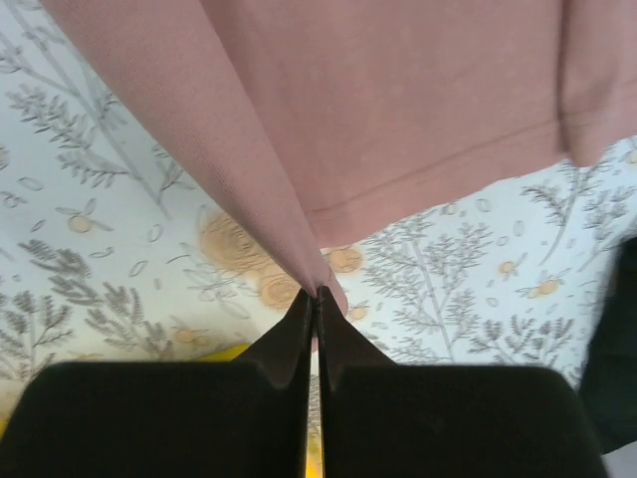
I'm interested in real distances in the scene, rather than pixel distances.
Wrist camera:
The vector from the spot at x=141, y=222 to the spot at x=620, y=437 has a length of 44.7 centimeters.
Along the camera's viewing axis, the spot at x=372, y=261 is 22.4 centimeters out.
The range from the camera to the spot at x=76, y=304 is 21.1 centimeters.
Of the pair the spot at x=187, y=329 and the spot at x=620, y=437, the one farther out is the spot at x=620, y=437.
